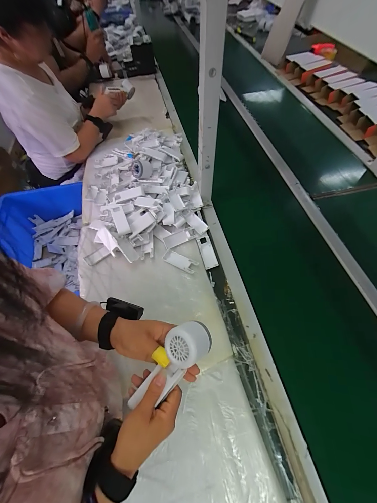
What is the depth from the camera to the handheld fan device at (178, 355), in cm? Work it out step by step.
Edge pixels: (204, 325), (127, 406)
Physical size across the view ~ 17.7 cm
Size in pixels = sqrt((204 - 127)**2 + (406 - 325)**2) = 112 px
Focal length ~ 210 px
Depth = focal length * physical size / size in pixels = 210 * 17.7 / 112 = 33.2 cm
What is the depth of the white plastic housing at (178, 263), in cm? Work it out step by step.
Edge pixels: (163, 256), (194, 271)
Physical size across the view ~ 10.2 cm
Size in pixels = sqrt((194 - 163)**2 + (271 - 256)**2) = 34 px
Depth = focal length * physical size / size in pixels = 210 * 10.2 / 34 = 63.0 cm
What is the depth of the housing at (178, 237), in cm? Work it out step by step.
Edge pixels: (164, 244), (194, 231)
Physical size across the view ~ 10.4 cm
Size in pixels = sqrt((194 - 164)**2 + (244 - 231)**2) = 33 px
Depth = focal length * physical size / size in pixels = 210 * 10.4 / 33 = 66.2 cm
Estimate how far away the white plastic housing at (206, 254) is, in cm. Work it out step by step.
Edge pixels: (201, 237), (212, 268)
Physical size across the view ~ 9.9 cm
Size in pixels = sqrt((212 - 201)**2 + (268 - 237)**2) = 33 px
Depth = focal length * physical size / size in pixels = 210 * 9.9 / 33 = 63.0 cm
